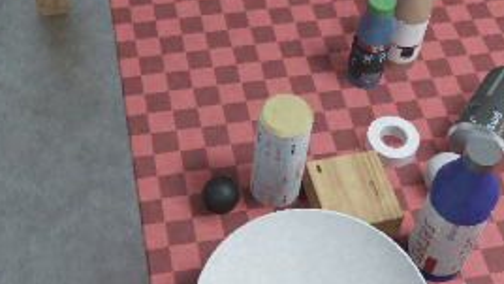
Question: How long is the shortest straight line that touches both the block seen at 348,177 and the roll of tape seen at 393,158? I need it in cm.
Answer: ~1.2 cm

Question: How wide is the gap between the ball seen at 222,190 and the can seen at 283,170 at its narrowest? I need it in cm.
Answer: ~1.6 cm

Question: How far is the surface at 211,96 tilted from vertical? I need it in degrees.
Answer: ~90°

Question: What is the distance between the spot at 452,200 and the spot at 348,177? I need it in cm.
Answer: ~15.2 cm

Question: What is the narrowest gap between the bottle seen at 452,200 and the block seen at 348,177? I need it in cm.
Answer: ~1.3 cm

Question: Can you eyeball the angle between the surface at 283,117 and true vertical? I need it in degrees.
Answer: ~90°

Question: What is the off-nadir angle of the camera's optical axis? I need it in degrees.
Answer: ~36°

